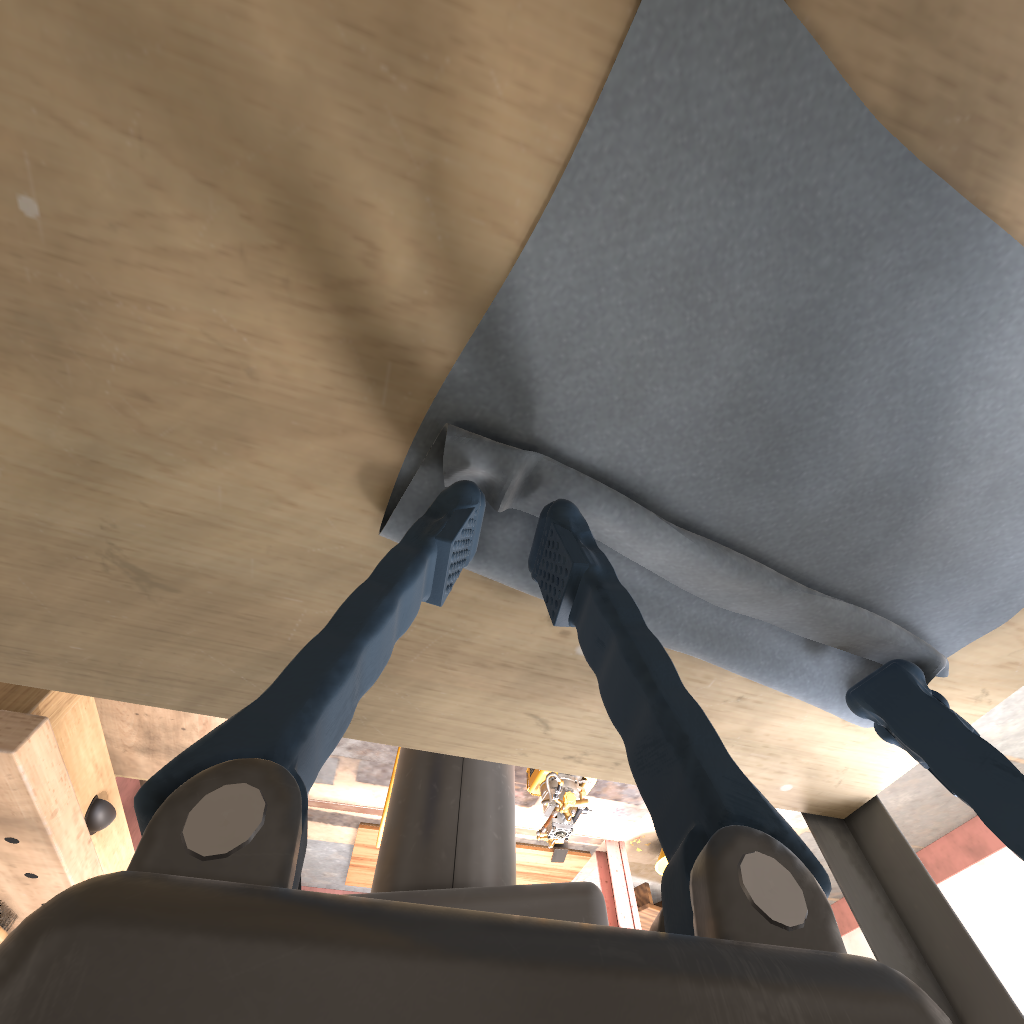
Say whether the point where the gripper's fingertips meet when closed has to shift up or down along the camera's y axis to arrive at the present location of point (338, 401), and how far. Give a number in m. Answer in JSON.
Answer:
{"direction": "up", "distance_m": 0.048}

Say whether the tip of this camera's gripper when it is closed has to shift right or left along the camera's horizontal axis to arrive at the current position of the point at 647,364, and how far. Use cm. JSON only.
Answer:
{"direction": "right", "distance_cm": 5.1}

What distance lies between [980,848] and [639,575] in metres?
3.647

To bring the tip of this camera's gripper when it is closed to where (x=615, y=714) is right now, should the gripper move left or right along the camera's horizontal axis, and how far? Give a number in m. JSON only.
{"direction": "right", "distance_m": 0.027}

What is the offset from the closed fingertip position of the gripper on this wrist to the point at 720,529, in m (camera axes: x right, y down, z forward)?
(0.095, 0.002, 0.026)

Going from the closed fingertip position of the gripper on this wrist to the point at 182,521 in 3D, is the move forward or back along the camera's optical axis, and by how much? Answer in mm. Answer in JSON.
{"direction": "forward", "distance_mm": 22}

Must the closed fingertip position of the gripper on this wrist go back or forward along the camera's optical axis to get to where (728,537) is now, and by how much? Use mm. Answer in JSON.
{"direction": "forward", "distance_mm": 28}

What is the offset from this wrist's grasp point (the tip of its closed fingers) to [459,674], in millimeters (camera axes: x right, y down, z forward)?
(-28, 84, 75)

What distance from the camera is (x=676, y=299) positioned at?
15.4cm

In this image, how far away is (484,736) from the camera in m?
0.282

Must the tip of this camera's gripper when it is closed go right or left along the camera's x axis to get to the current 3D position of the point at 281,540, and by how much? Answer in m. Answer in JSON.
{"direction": "left", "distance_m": 0.102}

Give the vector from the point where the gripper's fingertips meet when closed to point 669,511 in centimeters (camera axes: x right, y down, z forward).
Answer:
(7.0, -0.6, 2.0)

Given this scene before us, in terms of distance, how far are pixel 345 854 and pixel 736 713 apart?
3.123m

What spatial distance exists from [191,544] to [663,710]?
21.0 cm

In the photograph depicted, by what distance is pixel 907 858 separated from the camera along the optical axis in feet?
0.980

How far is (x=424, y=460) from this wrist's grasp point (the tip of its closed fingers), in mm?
43

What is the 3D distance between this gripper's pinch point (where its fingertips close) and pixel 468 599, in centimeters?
6.3

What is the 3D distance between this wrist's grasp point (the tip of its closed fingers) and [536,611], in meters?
0.069

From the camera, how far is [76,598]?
0.724 feet

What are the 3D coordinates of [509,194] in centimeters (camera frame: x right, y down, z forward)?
(-0.1, -9.7, 13.9)
